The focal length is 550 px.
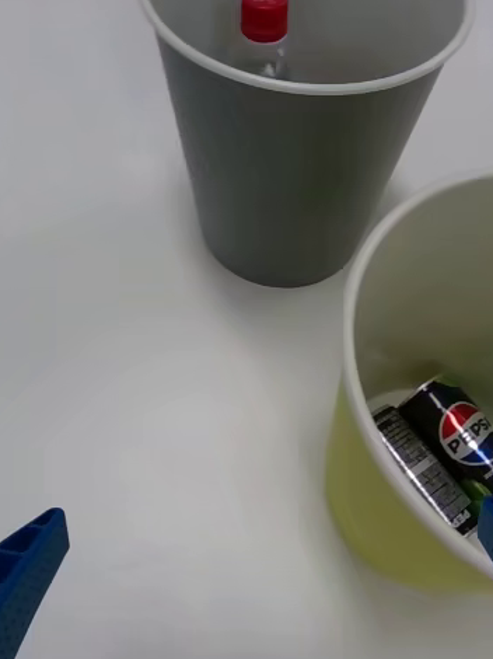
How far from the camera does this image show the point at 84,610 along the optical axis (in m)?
0.367

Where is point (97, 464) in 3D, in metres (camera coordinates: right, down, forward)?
(-0.113, 0.103, 0.418)

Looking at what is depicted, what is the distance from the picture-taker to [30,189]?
54.9cm

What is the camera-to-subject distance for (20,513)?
39.7cm

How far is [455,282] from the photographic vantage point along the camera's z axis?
33.4cm

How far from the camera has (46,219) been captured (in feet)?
1.749

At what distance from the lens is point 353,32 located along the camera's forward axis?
44.1 cm

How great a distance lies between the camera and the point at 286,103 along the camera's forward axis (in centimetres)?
30.7

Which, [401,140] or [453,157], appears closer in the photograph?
[401,140]

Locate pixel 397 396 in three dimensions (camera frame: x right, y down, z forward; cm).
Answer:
(12.3, 5.5, 44.4)

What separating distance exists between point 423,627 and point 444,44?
0.392 metres

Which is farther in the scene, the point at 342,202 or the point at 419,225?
the point at 342,202

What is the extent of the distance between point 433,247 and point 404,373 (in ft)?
0.501

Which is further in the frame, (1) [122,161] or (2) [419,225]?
(1) [122,161]

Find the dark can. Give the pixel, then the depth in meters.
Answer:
(457, 450), 0.383 meters

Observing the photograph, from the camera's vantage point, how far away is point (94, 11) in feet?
2.265

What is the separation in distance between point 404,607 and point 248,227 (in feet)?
1.001

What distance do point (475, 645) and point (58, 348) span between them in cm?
39.3
